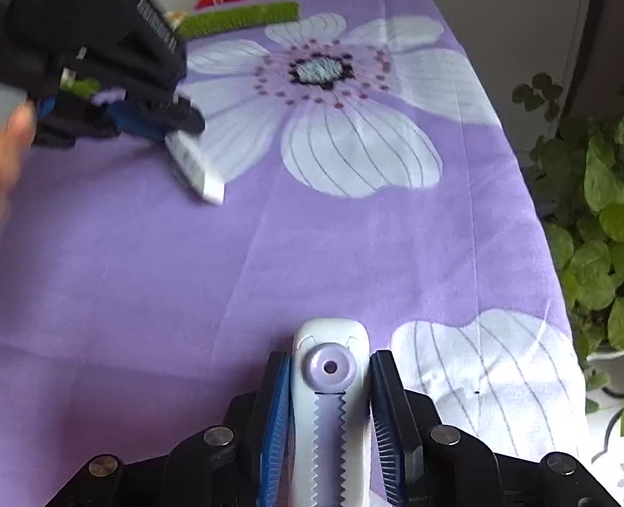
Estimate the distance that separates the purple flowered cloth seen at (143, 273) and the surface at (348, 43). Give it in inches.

About 9.1 inches.

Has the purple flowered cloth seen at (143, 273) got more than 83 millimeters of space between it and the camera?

Yes.

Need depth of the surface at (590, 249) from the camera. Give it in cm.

About 35.4 centimeters.

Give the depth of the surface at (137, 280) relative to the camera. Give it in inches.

About 6.8 inches.

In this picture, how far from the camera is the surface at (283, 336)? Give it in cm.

About 14.6 centimeters.

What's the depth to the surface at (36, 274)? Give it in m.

About 0.189 meters.

